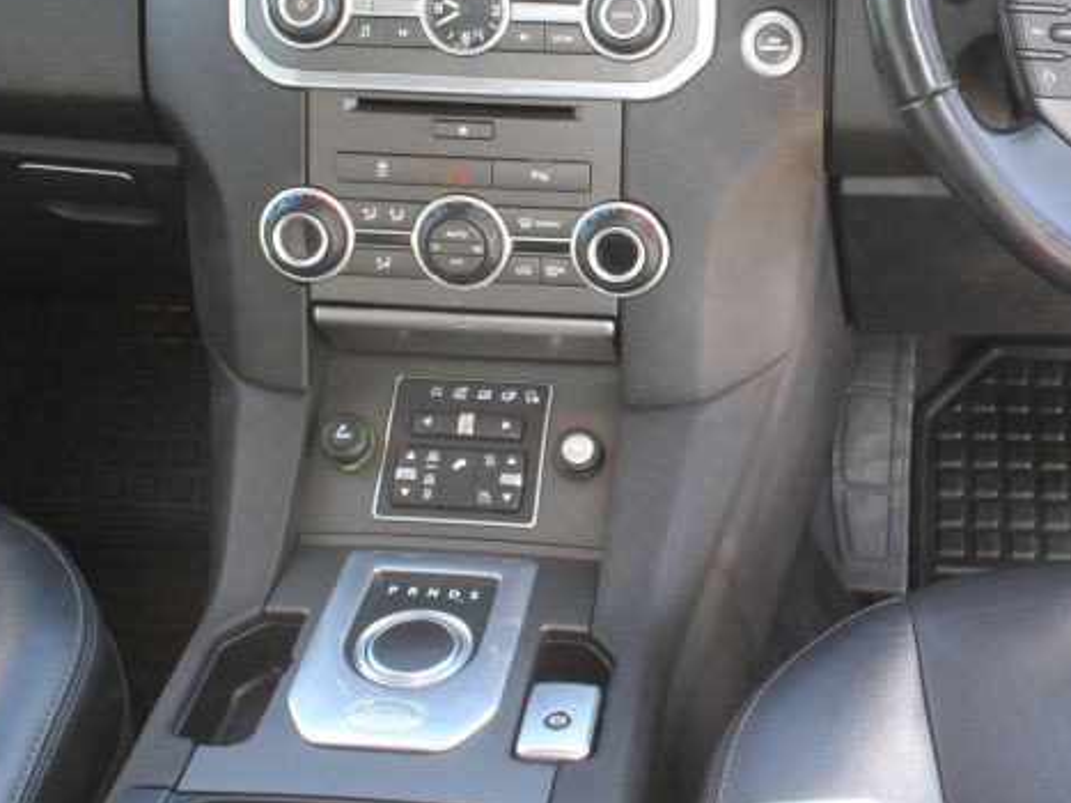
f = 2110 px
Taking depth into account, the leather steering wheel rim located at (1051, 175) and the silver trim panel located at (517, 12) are 0.3 m apart.
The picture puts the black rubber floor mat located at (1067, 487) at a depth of 1.6 m.
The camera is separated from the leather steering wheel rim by 1.1 m.
